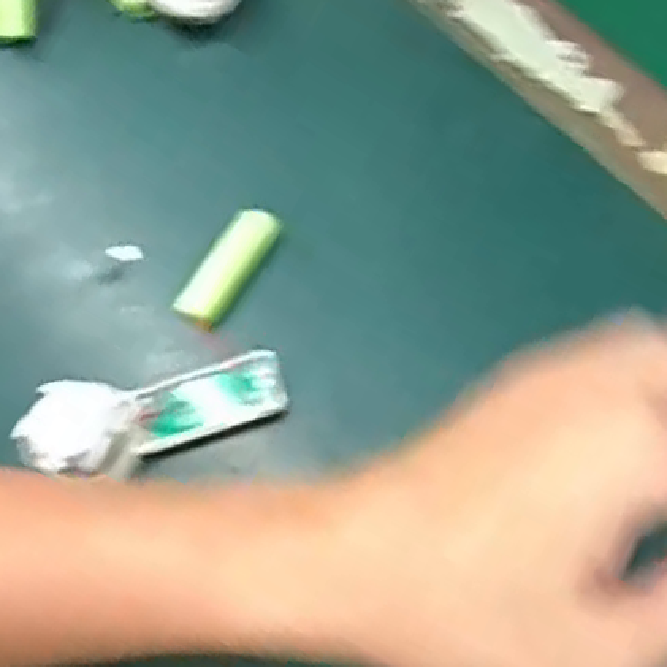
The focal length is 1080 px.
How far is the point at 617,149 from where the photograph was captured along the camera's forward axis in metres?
0.441

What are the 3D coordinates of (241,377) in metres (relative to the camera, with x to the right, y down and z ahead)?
(-0.035, 0.017, 0.415)

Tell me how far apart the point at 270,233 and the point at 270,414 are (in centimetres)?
7.4

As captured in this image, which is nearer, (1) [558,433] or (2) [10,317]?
(1) [558,433]

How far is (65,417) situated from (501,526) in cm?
18.7

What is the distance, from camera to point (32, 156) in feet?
1.533

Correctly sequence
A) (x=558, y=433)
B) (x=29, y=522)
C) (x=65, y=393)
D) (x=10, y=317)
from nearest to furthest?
(x=558, y=433), (x=29, y=522), (x=65, y=393), (x=10, y=317)

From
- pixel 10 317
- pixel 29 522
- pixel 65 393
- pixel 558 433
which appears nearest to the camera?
pixel 558 433

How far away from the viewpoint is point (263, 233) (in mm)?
430

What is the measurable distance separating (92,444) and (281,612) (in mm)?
144

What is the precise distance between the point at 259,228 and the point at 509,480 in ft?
0.626

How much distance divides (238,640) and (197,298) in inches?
6.93

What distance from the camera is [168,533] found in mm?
289

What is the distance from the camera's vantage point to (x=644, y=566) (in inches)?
11.10

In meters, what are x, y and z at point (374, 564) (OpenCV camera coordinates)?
(0.011, 0.059, 0.275)

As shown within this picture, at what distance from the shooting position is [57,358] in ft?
1.473

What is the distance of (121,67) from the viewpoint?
0.473m

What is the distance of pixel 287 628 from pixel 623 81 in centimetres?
29.2

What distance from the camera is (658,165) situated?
43.6 cm

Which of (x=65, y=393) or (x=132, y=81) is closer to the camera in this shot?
(x=65, y=393)

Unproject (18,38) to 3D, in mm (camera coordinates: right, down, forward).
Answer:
(-138, -130, 476)

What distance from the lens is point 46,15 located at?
47.8 centimetres
